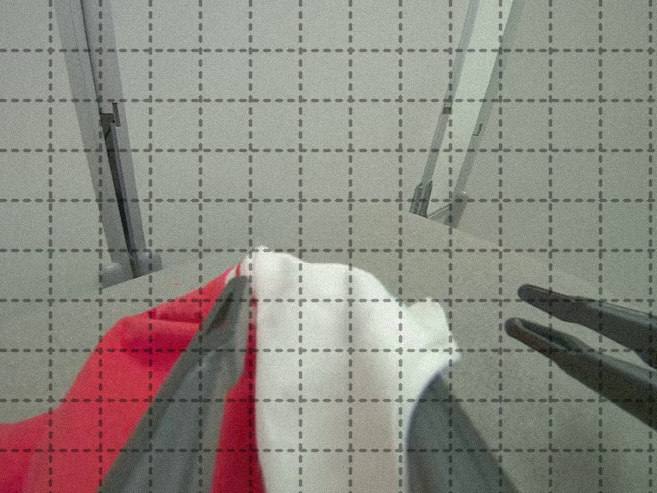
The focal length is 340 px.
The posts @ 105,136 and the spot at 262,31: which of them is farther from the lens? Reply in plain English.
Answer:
The spot at 262,31, it's more distant.
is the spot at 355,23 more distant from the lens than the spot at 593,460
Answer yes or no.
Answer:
yes
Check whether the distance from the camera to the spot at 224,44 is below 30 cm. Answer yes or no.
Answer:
no
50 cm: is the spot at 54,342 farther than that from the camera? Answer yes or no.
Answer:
no
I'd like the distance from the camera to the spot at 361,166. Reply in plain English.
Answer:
Looks like 96.5 cm.
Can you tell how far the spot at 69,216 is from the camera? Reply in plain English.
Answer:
It's roughly 49.9 cm from the lens.
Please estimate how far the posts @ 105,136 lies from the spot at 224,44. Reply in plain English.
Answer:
25.4 cm or so.
